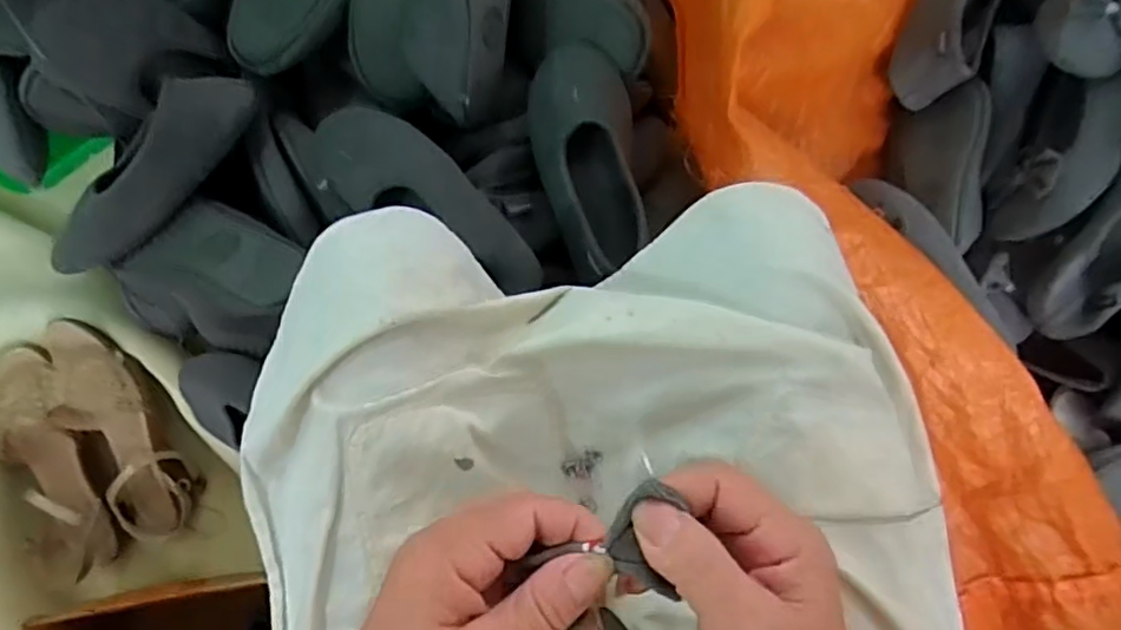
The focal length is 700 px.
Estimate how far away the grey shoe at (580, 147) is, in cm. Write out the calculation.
Edge pixels: (569, 43), (601, 278)
Physical span across the line of sight ≈ 22.0 cm
Apparent span = √((601 − 569)² + (278 − 43)²) = 237 px
Distance from the camera = focal length × physical span / apparent span = 700 × 22.0 / 237 = 65.0 cm
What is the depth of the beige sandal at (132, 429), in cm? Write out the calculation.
Edge pixels: (50, 322), (185, 528)
Physical span across the line of sight ≈ 25.1 cm
Apparent span = √((185 − 50)² + (528 − 322)²) = 246 px
Distance from the camera = focal length × physical span / apparent span = 700 × 25.1 / 246 = 71.4 cm
